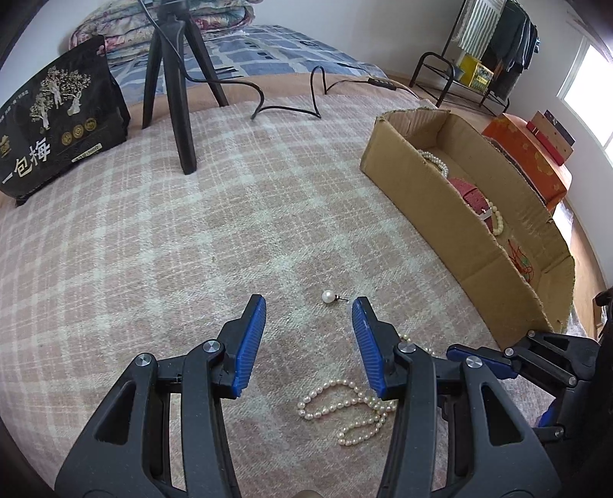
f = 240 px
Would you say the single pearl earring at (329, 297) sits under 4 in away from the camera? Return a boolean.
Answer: false
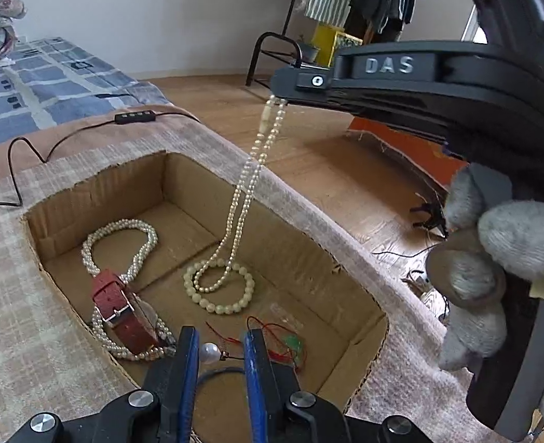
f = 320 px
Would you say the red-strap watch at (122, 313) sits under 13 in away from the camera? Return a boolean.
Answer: true
